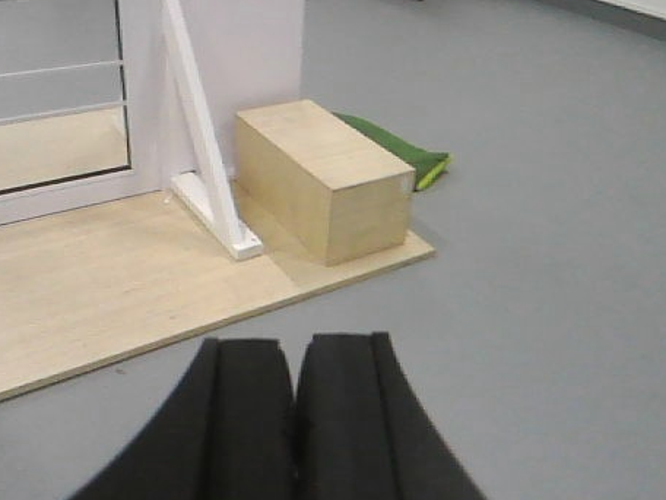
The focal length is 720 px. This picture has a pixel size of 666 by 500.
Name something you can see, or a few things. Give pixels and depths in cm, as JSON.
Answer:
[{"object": "white post", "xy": [192, 85], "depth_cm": 164.4}]

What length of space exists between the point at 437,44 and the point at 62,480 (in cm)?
263.0

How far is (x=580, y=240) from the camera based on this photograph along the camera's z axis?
190.4 centimetres

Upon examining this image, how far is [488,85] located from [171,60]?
1.53m

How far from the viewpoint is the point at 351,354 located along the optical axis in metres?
0.14

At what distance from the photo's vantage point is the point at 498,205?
203.2 cm

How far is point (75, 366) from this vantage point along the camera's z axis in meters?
1.33

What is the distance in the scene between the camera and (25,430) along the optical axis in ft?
4.01

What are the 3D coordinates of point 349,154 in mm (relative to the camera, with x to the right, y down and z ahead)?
(40, -229, 1715)

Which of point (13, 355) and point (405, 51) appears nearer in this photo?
point (13, 355)

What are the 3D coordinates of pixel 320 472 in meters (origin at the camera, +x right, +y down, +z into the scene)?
(-0.002, 0.032, 0.105)

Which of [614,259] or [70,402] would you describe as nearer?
[70,402]

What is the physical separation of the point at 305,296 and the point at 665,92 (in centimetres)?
201.4

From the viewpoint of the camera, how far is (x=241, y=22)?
71.05 inches

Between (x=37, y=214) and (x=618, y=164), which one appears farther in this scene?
(x=618, y=164)

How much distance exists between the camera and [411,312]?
1.59 meters

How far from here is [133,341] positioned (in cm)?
139.8

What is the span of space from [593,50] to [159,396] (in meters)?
2.75
